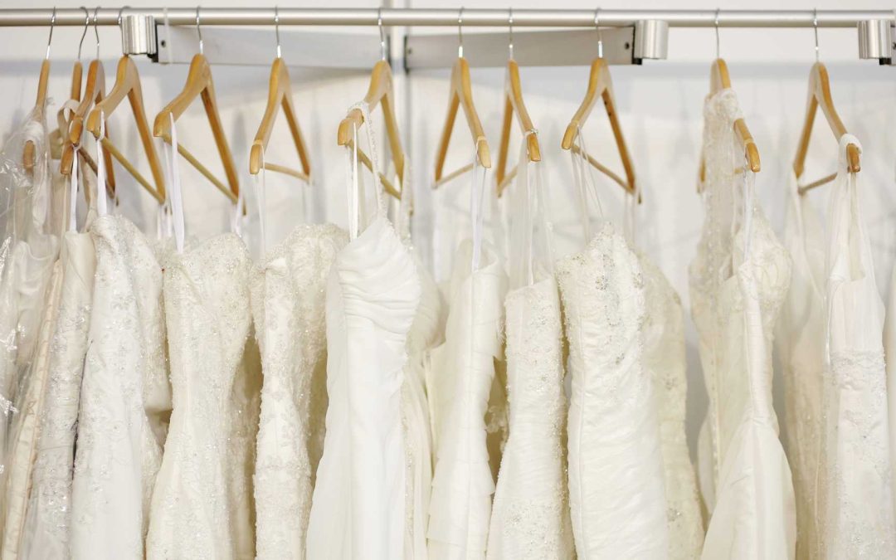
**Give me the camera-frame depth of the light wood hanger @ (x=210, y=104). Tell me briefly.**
Roughly 1.94 meters.

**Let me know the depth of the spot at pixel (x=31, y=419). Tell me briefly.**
1.73 meters from the camera.

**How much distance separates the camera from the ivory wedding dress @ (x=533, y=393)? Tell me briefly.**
The depth is 1.72 meters.

